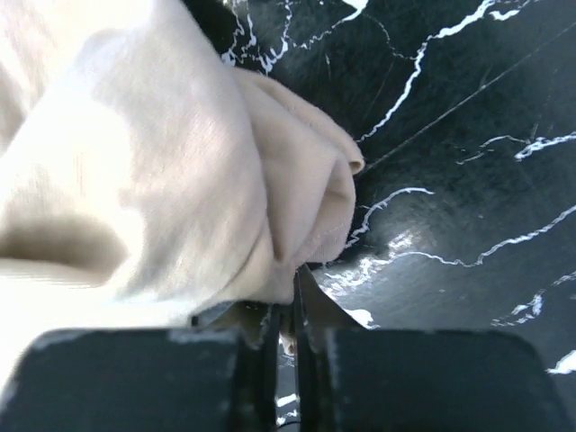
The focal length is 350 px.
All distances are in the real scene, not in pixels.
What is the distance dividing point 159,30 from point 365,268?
0.112 meters

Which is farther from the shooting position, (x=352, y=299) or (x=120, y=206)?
(x=352, y=299)

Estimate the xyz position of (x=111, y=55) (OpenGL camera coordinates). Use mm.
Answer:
(-47, 43, -90)

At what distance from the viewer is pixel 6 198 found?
0.312 ft

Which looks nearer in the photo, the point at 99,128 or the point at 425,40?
the point at 99,128

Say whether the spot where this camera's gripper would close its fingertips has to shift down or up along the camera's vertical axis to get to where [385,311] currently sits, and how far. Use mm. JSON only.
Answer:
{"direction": "down", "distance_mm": 21}

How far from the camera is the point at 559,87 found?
11.3cm

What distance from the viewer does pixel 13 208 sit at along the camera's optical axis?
9.6 centimetres

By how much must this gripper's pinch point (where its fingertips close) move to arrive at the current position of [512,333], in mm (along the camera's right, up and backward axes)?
(97, -30, -1)

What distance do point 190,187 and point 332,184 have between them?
0.052m

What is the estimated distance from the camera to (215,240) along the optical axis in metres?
0.091

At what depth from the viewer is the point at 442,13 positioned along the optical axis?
110mm

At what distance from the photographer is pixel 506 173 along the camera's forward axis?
0.126 meters

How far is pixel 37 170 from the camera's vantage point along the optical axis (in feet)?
0.310

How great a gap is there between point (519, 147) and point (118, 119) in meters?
0.127

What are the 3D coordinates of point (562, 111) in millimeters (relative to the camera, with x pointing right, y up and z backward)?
(90, 36, -116)

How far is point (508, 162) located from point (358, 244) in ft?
0.203

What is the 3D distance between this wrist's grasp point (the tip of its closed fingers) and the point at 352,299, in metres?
0.033

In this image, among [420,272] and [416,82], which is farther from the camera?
[420,272]

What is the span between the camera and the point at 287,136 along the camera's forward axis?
0.111 m

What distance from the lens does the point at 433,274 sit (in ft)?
0.476

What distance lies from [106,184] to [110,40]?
40 mm

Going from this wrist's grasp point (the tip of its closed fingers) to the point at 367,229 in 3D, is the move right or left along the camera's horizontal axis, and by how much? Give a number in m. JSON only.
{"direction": "right", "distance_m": 0.032}

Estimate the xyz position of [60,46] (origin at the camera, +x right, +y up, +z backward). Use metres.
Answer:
(-0.076, 0.057, -0.114)

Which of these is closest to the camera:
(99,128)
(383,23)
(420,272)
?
(99,128)

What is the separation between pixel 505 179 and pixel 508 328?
0.221 ft

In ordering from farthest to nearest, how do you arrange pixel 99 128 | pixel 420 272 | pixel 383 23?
1. pixel 420 272
2. pixel 383 23
3. pixel 99 128
